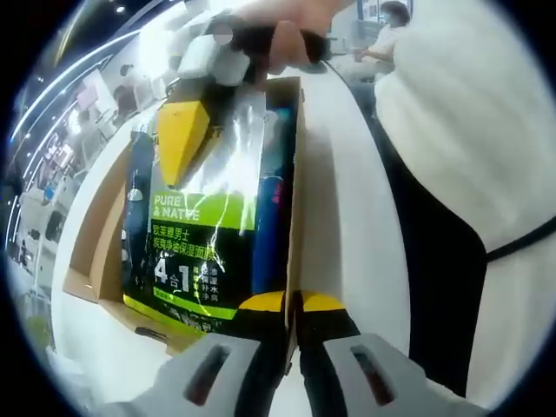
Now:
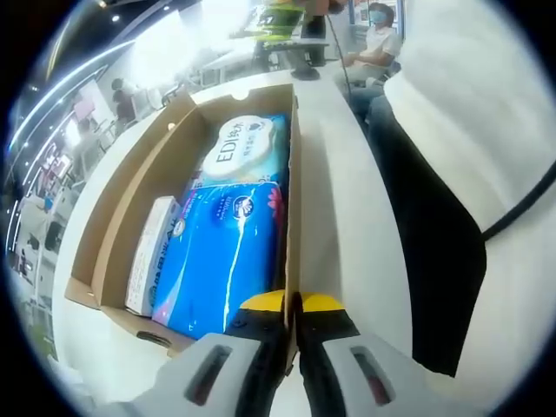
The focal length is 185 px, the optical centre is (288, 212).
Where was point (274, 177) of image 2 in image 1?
[279, 172]
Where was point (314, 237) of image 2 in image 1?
[316, 234]
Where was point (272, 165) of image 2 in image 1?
[276, 159]
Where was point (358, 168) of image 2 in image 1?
[363, 166]
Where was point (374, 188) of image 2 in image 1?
[379, 186]
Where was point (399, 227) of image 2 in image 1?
[402, 227]
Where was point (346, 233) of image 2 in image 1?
[348, 231]
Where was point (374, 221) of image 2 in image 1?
[378, 220]
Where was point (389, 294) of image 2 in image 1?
[389, 296]
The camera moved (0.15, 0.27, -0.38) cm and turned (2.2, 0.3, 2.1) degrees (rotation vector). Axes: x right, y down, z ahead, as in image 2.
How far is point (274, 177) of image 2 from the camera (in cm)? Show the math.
Same point in image 1: (279, 172)
Lens distortion: small
Corrected for the turn = (279, 172) rotated by (-2.2, -0.3, -2.1) degrees = (277, 180)
Parallax in x = 277 - 274 = 3 px, too small to triangulate
Depth by eye ≈ 16.4 cm
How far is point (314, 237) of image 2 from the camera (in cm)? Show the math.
Same point in image 1: (316, 234)
Lens distortion: small
Corrected for the turn = (316, 234) rotated by (-2.2, -0.3, -2.1) degrees = (316, 240)
Parallax in y = 240 - 237 = 3 px, too small to triangulate
Depth by eye ≈ 18.3 cm
